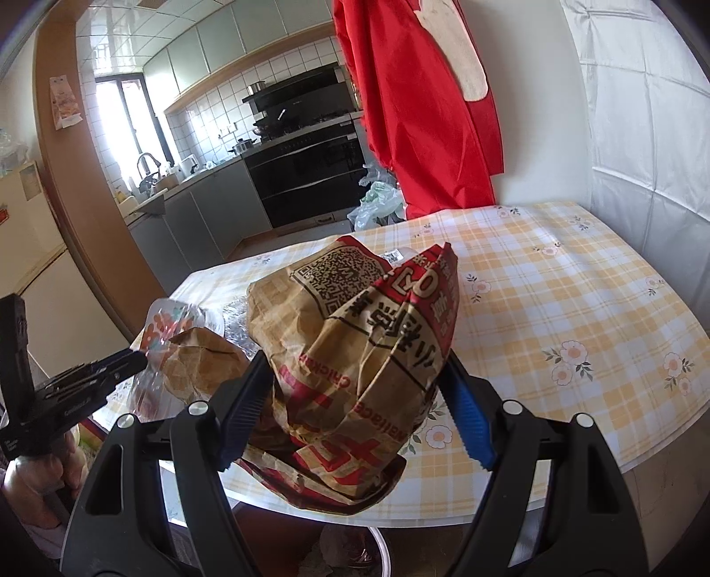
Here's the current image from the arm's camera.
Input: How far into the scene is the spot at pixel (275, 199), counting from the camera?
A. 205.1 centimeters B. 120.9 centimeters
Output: A
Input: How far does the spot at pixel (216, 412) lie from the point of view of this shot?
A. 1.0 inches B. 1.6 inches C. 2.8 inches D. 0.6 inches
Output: C
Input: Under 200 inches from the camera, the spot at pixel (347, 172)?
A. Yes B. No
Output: A
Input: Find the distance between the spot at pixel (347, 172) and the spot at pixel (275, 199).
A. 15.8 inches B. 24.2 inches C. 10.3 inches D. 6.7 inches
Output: B
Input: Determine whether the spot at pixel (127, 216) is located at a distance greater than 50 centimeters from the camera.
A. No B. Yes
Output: B
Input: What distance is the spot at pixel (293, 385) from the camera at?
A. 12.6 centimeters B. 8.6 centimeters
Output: B
